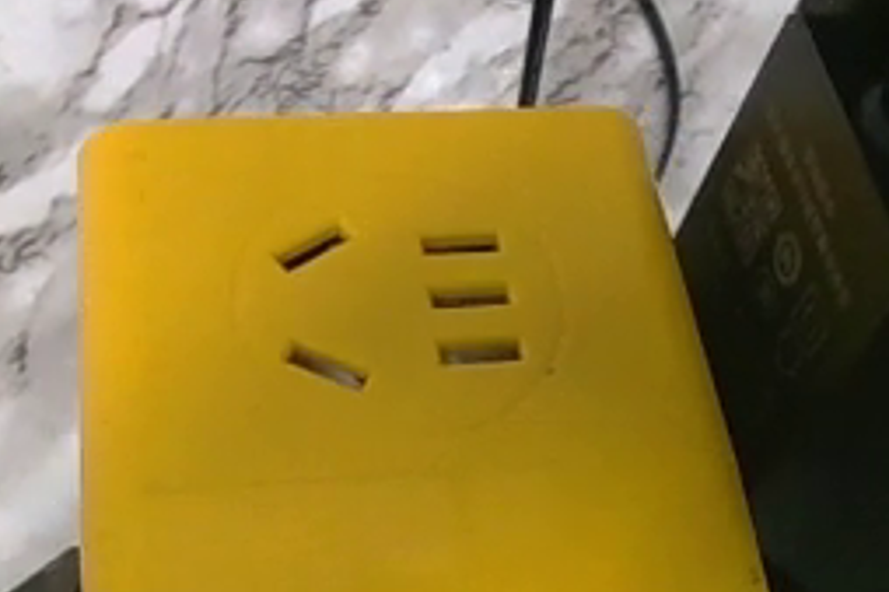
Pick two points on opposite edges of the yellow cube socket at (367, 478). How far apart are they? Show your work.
Actual size ≈ 5.6 cm
Opposite edges: (86, 493), (729, 459)
Apparent size = √((729 - 86)² + (493 - 459)²) = 644 px
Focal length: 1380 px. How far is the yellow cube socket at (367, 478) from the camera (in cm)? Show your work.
Depth = focal length × actual size / apparent size = 1380 × 5.6 / 644 = 12.0 cm
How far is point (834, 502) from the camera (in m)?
0.142
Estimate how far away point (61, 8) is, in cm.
28.1
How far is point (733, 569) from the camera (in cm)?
11.8
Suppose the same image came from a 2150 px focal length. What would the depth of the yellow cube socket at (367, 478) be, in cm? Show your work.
Depth = focal length × actual size / apparent size = 2150 × 5.6 / 644 = 18.7 cm
